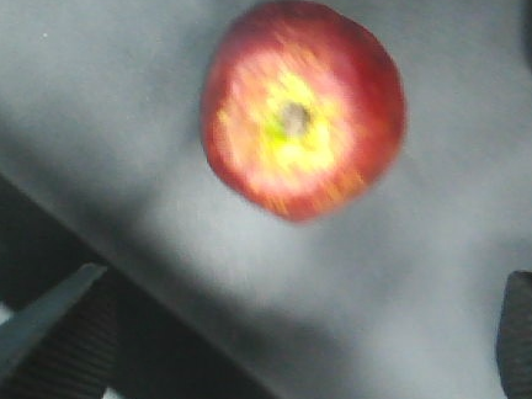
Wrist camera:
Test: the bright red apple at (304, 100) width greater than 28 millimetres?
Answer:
Yep.
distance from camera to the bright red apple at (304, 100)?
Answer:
185 millimetres or so.
